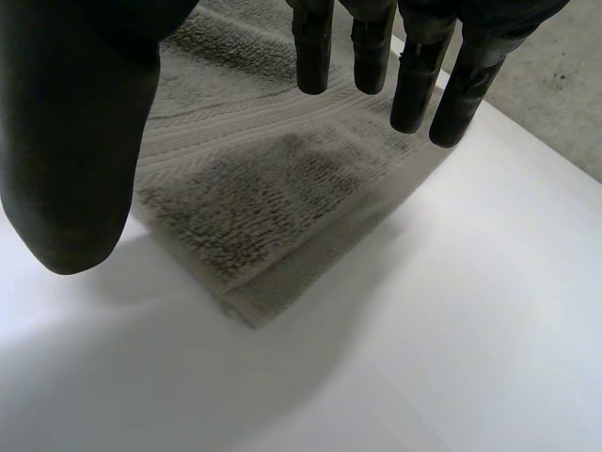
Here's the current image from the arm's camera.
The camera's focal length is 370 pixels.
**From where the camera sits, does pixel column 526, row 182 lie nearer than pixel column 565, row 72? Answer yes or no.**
yes

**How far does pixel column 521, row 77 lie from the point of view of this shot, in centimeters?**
Along the camera's viewing axis, pixel column 521, row 77 is 52.7cm out.

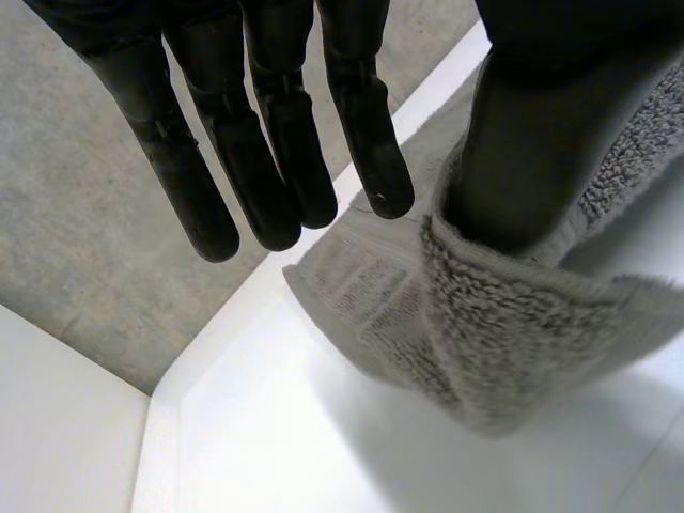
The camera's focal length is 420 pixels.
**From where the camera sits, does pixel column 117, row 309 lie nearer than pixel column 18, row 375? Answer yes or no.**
no

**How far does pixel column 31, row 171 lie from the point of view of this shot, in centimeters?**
Along the camera's viewing axis, pixel column 31, row 171 is 50.1cm out.

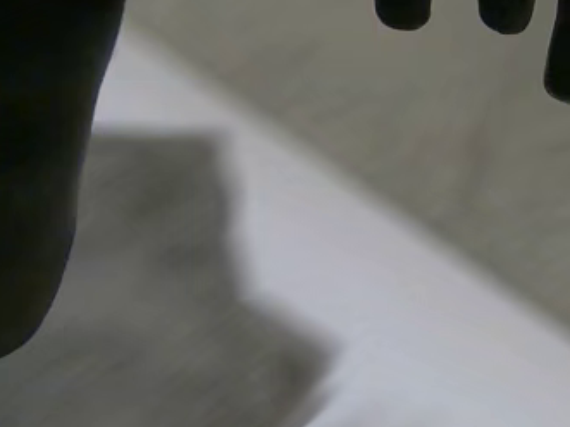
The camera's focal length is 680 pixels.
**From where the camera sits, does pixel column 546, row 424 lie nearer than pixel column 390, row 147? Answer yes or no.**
yes

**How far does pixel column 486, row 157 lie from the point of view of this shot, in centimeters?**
Along the camera's viewing axis, pixel column 486, row 157 is 67.2cm out.

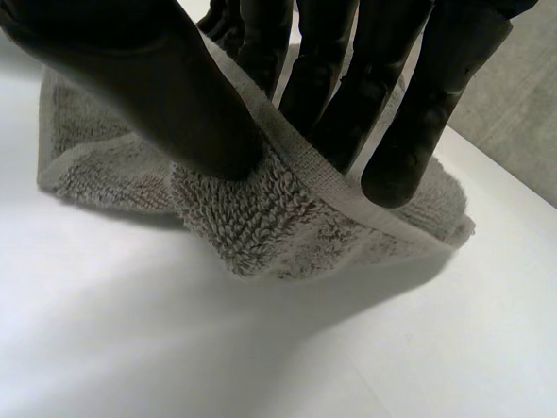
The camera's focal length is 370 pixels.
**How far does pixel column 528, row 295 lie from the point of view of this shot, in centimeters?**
Along the camera's viewing axis, pixel column 528, row 295 is 36.4cm out.

